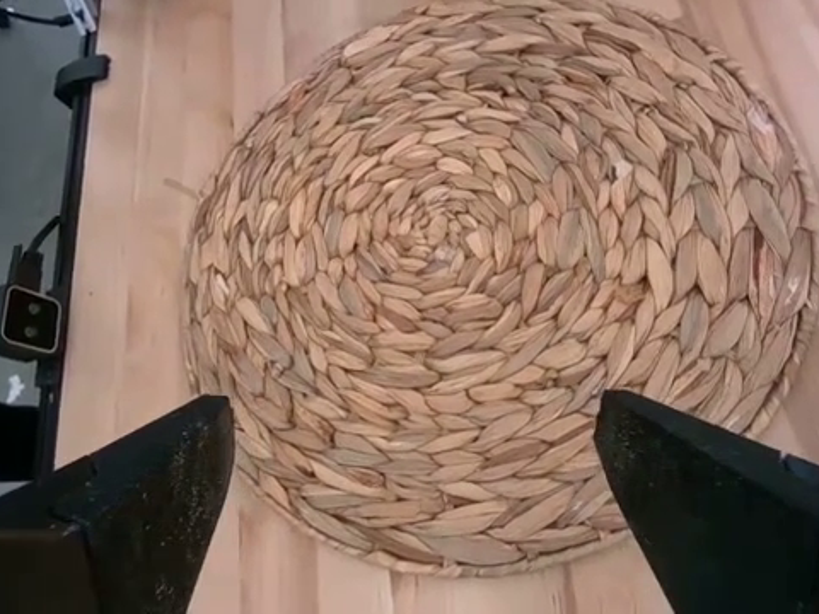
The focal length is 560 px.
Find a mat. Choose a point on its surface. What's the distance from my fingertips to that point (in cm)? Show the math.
Where the fingertips would meet: at (424, 406), depth ≈ 10.9 cm
Mat: at (493, 275), depth ≈ 32.0 cm
Ahead = object depth - fingertip depth = 32.0 - 10.9 = 21.1 cm
Right of the fingertips ≈ 6.1 cm
Down from the fingertips ≈ -4.0 cm
Total distance = sqrt(ahead^2 + right^2 + down^2) = sqrt(21.1^2 + 6.1^2 + (-4.0)^2) = 22.3 cm
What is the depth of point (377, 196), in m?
0.360
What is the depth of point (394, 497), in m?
0.297
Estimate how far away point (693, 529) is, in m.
0.078
